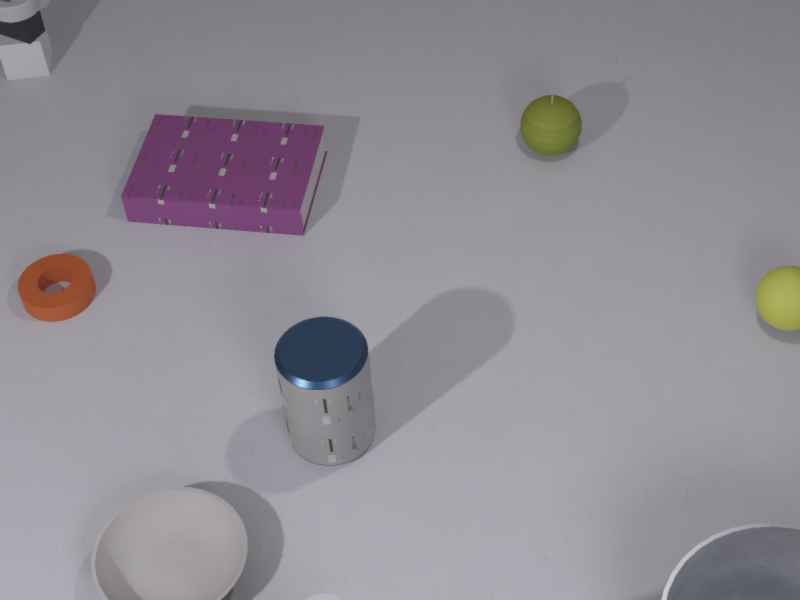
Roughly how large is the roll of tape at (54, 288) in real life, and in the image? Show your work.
Physical span ≈ 6.7 cm
Edges: (21, 299), (92, 276)
Span in the image = √((92 − 21)² + (299 − 276)²) = 75 px
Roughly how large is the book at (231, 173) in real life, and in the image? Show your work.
Physical span ≈ 18.0 cm
Edges: (133, 166), (318, 181)
Span in the image = √((318 − 133)² + (181 − 166)²) = 186 px
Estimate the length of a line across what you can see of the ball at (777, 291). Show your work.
Physical span ≈ 5.2 cm
Edges: (777, 267), (777, 327)
Span in the image = 327 − 267 = 60 px
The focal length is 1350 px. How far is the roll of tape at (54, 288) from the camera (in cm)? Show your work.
Depth = focal length × physical span / span in the image = 1350 × 6.7 / 75 = 120.6 cm
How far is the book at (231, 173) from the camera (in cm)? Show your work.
Depth = focal length × physical span / span in the image = 1350 × 18.0 / 186 = 130.6 cm
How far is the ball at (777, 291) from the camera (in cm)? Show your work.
Depth = focal length × physical span / span in the image = 1350 × 5.2 / 60 = 117.0 cm
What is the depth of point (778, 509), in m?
1.068
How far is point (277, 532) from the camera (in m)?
1.075
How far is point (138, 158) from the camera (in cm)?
132.7
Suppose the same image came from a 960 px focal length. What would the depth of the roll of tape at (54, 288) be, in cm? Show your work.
Depth = focal length × physical span / span in the image = 960 × 6.7 / 75 = 85.8 cm
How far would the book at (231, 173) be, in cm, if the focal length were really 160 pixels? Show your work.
Depth = focal length × physical span / span in the image = 160 × 18.0 / 186 = 15.5 cm
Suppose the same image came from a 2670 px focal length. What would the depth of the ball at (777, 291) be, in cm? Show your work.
Depth = focal length × physical span / span in the image = 2670 × 5.2 / 60 = 231.4 cm
